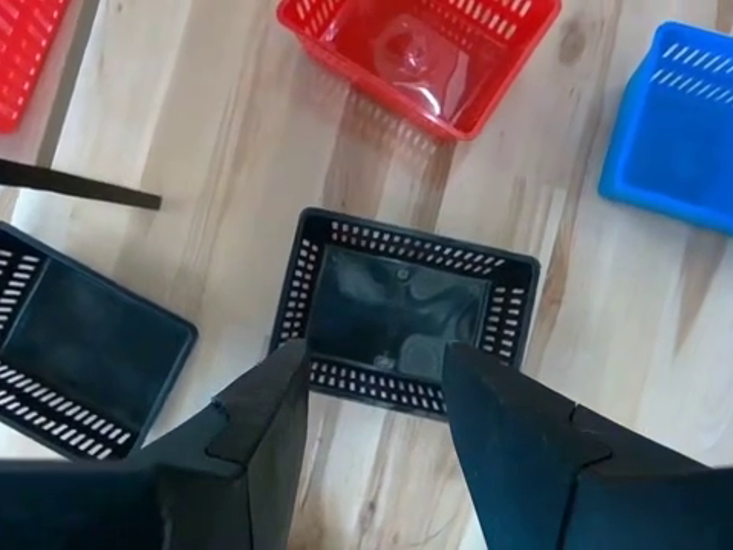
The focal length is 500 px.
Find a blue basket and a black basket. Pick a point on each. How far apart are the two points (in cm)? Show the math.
Blue basket: pixel (715, 161), depth ≈ 36.5 cm
Black basket: pixel (395, 291), depth ≈ 36.9 cm
Difference in the image plane ≈ 25.7 cm
Depth difference = 36.9 − 36.5 = 0.4 cm
Distance = √(difference in the image plane² + depth difference²) = √(25.7² + 0.4²) = 25.7 cm
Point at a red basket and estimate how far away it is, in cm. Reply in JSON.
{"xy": [433, 52], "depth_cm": 37.7}
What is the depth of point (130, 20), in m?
0.38
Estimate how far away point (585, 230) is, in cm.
37.2
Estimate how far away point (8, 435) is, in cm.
37.2
